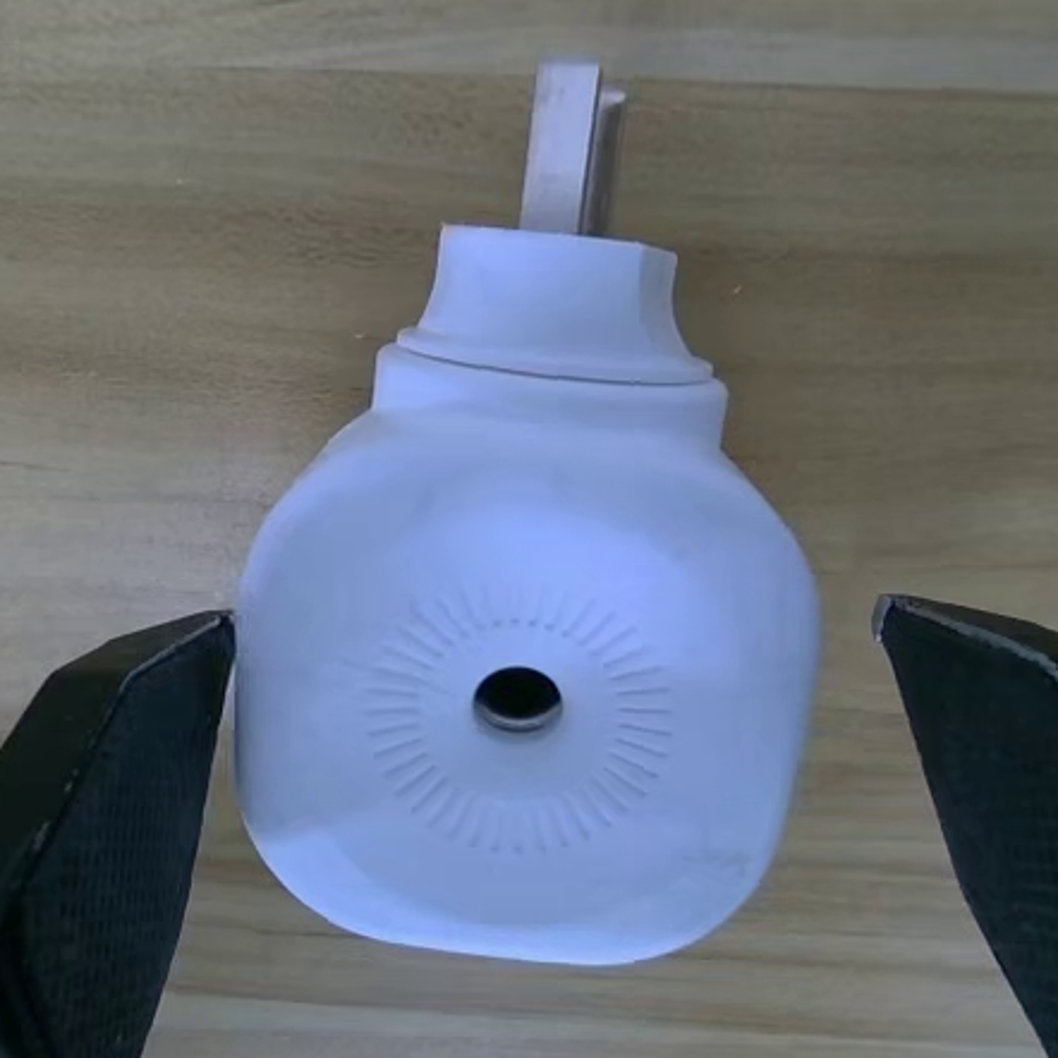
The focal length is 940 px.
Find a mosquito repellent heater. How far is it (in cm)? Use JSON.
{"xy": [532, 743], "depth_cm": 8.8}
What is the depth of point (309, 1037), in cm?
15.1
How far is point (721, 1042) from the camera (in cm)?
14.7
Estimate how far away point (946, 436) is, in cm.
11.4
